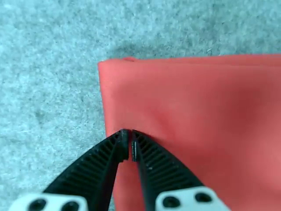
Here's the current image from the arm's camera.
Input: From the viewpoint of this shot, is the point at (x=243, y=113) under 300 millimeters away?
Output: yes
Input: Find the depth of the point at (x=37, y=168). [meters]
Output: 0.143 meters
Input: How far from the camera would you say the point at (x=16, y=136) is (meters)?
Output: 0.136 meters
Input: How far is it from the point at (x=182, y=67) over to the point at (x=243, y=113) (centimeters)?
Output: 5.1 centimeters
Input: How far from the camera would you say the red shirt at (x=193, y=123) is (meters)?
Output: 0.130 meters
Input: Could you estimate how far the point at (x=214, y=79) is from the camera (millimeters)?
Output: 121 millimeters
